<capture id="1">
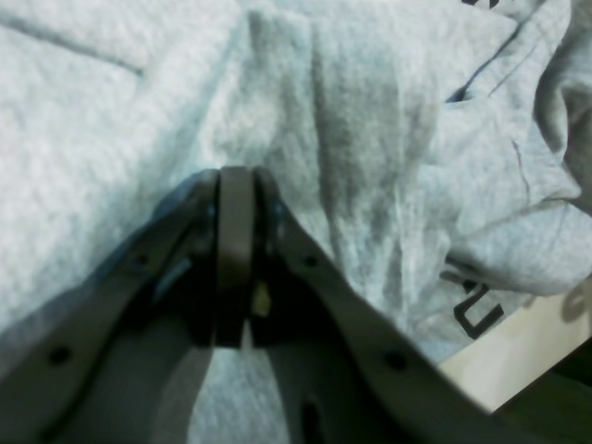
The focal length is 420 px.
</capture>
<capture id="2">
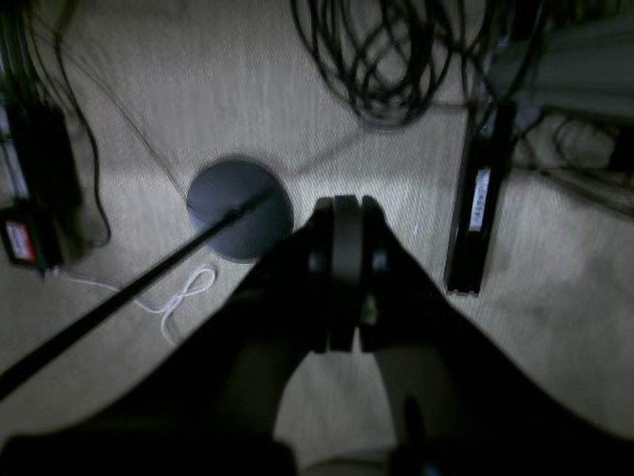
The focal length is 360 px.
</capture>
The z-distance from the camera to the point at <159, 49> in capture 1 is 12.4 cm.
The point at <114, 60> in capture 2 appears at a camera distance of 80.7 cm.
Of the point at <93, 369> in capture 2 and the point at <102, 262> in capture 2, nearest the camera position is the point at <102, 262> in capture 2.
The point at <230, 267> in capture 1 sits 9.7 cm from the camera.
